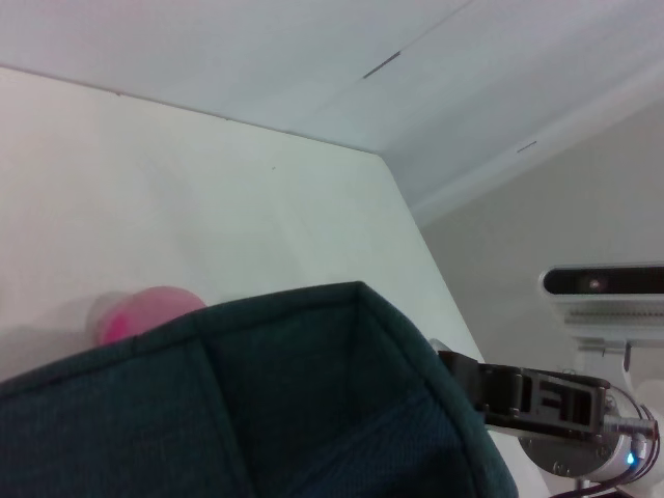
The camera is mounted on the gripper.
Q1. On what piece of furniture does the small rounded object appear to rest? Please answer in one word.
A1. Table

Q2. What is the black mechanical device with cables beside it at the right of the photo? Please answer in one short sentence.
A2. It is a robotic gripper.

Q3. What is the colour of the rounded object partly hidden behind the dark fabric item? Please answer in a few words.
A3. Bright pink

Q4. Depth-wise, how much farther is the surface at (169, 102) than the small round pink peach near (145, 310)? A rough figure will do.
A4. around 16 cm

Q5. What depth does the camera see the surface at (178, 210) at? A rough figure will do.
A5. around 47 cm

